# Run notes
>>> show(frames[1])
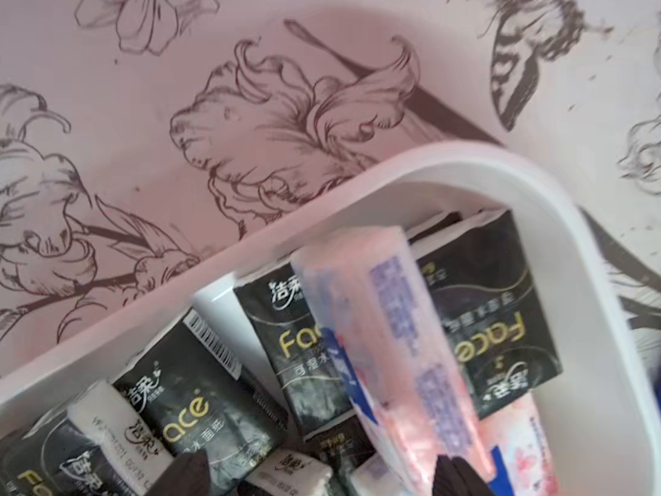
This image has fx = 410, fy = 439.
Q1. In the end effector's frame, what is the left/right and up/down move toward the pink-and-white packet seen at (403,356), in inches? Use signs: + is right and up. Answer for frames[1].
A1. [0.9, 0.4]

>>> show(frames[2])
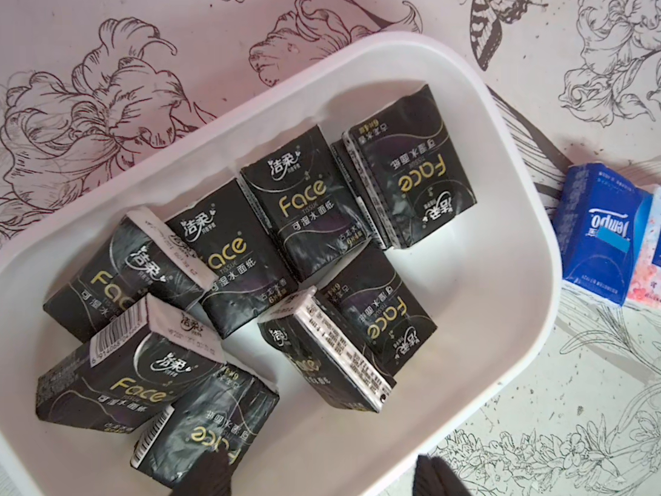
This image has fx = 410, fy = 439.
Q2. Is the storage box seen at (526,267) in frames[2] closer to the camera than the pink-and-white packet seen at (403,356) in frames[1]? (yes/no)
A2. No

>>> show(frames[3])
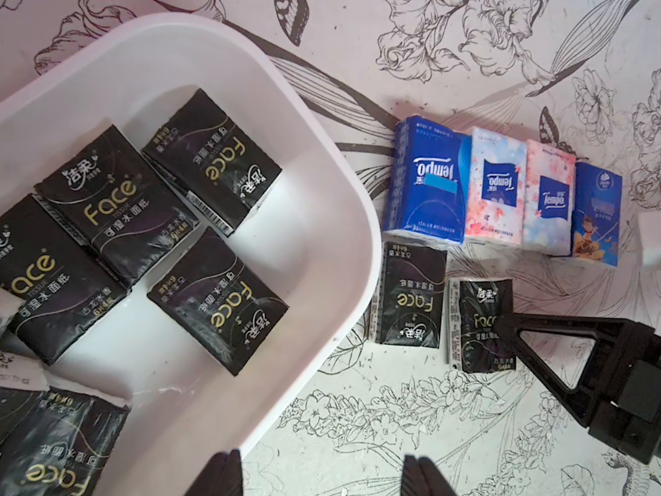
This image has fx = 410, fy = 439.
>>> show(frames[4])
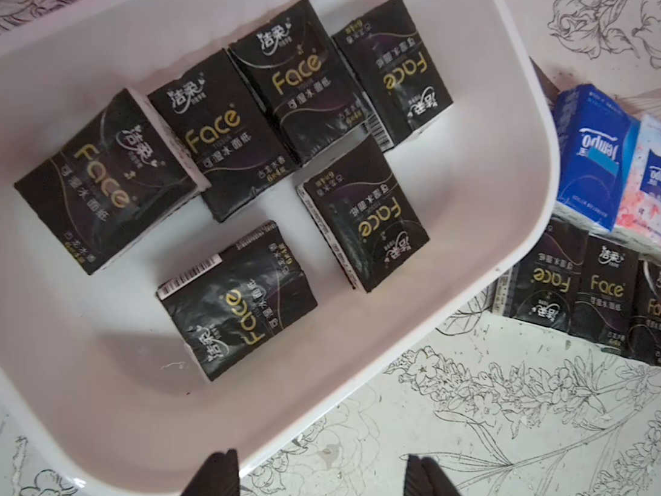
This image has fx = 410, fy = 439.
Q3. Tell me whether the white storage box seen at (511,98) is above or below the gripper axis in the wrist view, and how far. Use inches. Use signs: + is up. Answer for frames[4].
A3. 2.3

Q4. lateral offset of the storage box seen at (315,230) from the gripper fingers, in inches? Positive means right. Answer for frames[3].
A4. -0.2

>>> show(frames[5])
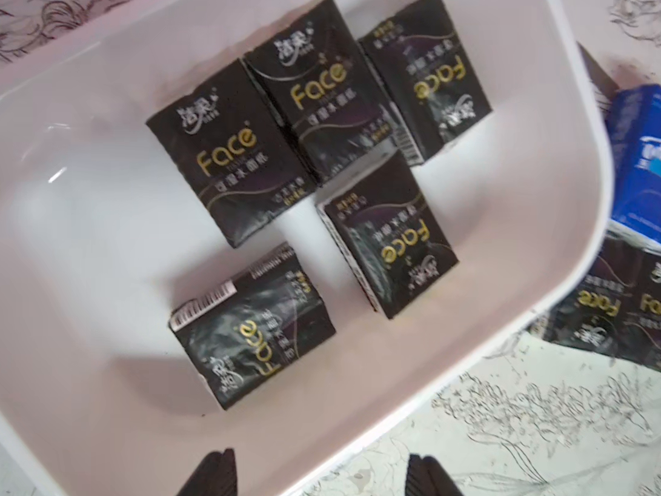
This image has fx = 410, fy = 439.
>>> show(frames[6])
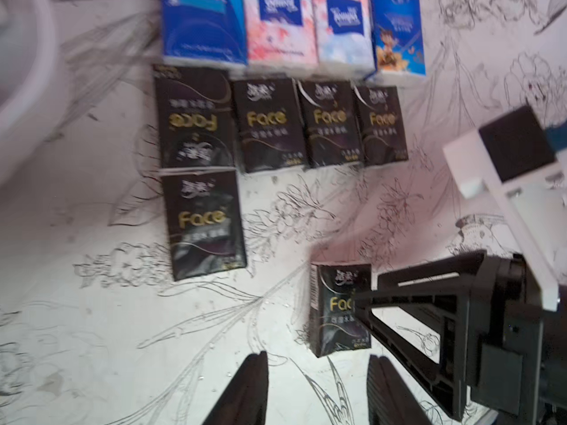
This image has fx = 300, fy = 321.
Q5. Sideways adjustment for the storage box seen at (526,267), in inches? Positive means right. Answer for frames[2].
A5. 4.2

